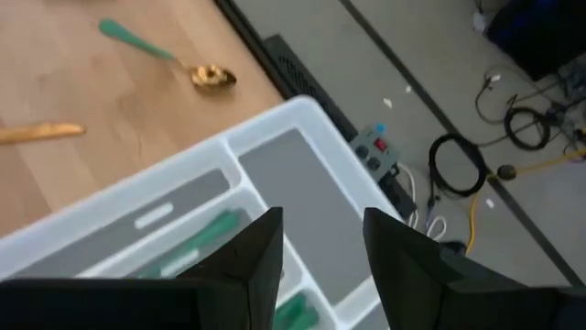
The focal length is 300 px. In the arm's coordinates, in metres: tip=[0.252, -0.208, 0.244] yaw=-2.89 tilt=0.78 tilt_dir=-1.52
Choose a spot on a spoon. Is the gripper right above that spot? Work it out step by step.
Spoon: at (212, 78)
Going straight down, the gripper lands at: (259, 267)
Error right in the picture ≈ -0.075 m
Error up in the picture ≈ 0.234 m
Picture right, in the arm's axes = (cos(yaw), sin(yaw)) = (cos(-2.89), sin(-2.89)) = (-0.969, -0.249)
Picture up, in the arm's axes = (-sin(yaw), cos(yaw)) = (0.249, -0.969)
Move = error right × picture right + error up × picture up = -0.075 × (-0.969, -0.249) + 0.234 × (0.249, -0.969) = (0.131, -0.208) m
New position = tip + move = (0.252, -0.208) + (0.131, -0.208) = (0.383, -0.416) m
Distance to move = √(0.131² + (-0.208)²) = 0.246 m
Lined up (within 0.02 m)? 0.246 ≥ 0.02, so no
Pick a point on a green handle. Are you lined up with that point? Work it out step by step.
Green handle: at (111, 27)
Going straight down, the gripper lands at: (259, 267)
Error right in the picture ≈ -0.216 m
Error up in the picture ≈ 0.298 m
Picture right, in the arm's axes = (cos(yaw), sin(yaw)) = (cos(-2.89), sin(-2.89)) = (-0.969, -0.249)
Picture up, in the arm's axes = (-sin(yaw), cos(yaw)) = (0.249, -0.969)
Move = error right × picture right + error up × picture up = -0.216 × (-0.969, -0.249) + 0.298 × (0.249, -0.969) = (0.284, -0.235) m
New position = tip + move = (0.252, -0.208) + (0.284, -0.235) = (0.536, -0.443) m
Distance to move = √(0.284² + (-0.235)²) = 0.369 m
Lined up (within 0.02 m)? 0.369 ≥ 0.02, so no
